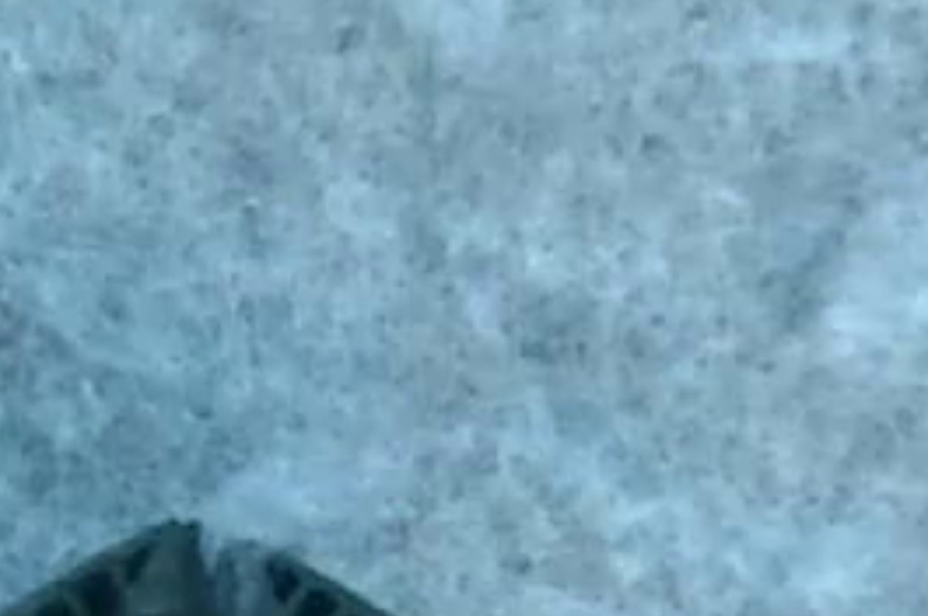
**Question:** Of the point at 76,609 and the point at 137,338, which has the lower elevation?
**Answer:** the point at 137,338

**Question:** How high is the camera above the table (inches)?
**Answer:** 5.4 inches

